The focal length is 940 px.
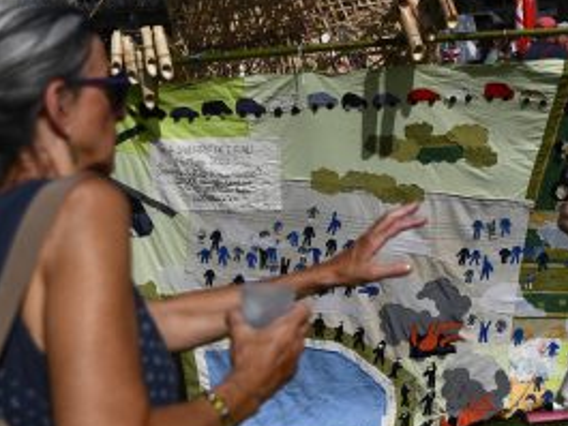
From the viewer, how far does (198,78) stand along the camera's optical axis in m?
4.47

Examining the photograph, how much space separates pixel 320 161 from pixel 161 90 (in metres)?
0.78

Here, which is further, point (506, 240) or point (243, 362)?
point (506, 240)

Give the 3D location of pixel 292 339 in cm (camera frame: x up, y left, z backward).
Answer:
(-21, -1, -157)

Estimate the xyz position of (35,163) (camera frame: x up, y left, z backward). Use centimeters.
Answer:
(8, 40, -149)

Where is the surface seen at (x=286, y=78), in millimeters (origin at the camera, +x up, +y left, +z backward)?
(591, -9, -4097)

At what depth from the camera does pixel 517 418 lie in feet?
14.5

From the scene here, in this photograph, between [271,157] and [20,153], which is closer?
[20,153]

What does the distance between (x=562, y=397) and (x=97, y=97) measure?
1333 millimetres

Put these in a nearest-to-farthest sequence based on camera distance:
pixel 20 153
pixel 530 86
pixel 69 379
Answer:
1. pixel 69 379
2. pixel 20 153
3. pixel 530 86

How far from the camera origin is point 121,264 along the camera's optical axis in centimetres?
132

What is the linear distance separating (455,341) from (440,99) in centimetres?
110

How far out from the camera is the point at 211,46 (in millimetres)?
4371

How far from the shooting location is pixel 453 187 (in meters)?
4.12

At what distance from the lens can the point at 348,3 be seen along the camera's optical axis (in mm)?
4100

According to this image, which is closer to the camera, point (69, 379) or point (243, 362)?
point (69, 379)

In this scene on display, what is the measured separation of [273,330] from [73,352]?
39 cm

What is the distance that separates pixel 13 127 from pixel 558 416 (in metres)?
3.53

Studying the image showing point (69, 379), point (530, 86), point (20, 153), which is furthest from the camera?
point (530, 86)

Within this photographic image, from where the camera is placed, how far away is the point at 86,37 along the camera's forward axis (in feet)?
5.02

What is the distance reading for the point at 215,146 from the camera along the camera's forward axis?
425 cm

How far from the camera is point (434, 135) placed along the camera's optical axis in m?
4.05

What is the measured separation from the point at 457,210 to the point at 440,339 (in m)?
0.59
